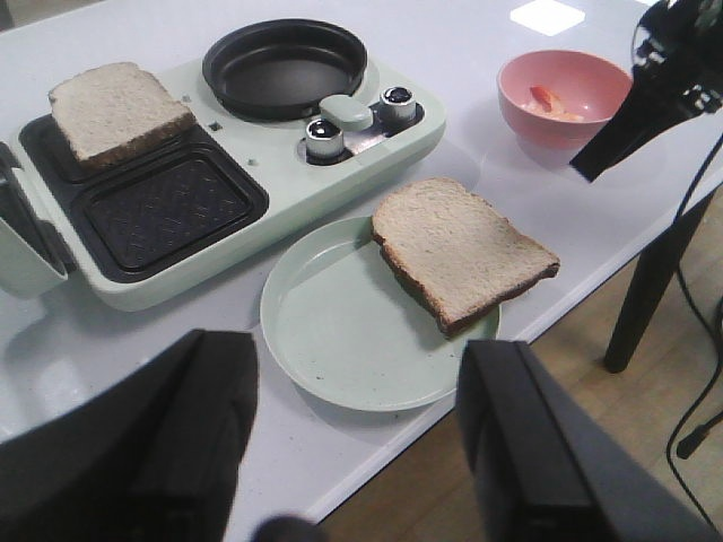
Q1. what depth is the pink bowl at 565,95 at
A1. 61.0 cm

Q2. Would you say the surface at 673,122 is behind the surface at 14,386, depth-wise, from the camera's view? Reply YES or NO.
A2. NO

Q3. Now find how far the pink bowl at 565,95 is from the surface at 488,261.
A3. 27.9 cm

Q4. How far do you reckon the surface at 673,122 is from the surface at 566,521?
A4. 34.0 cm

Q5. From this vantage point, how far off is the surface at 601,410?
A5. 118.9 cm

